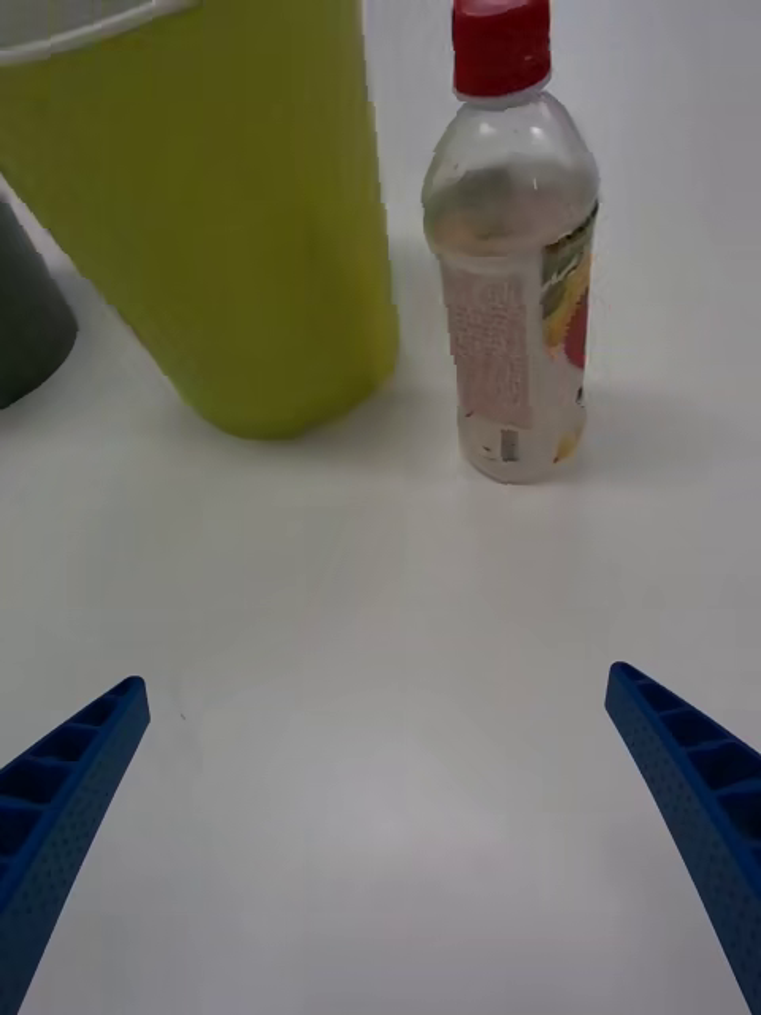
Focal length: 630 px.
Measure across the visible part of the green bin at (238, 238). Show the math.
Physical size ≈ 18.1 cm
Opposite edges: (37, 219), (384, 219)
Size in pixels = 384 - 37 = 347 px
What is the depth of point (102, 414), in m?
0.46
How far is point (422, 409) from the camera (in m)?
0.39
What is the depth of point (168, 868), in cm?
25.4
